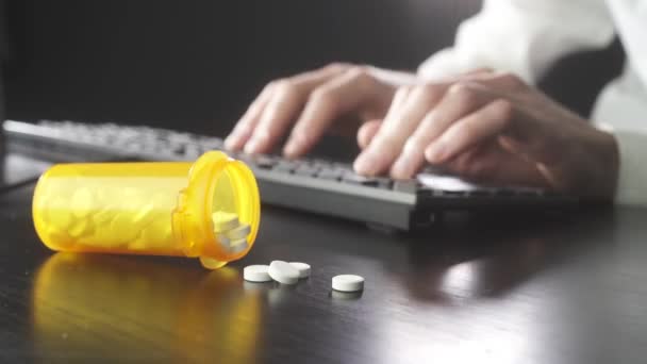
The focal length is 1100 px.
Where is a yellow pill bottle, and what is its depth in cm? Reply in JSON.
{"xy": [147, 207], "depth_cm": 32.5}
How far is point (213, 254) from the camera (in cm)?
32.0
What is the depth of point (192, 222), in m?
0.32
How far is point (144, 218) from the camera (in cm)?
32.4
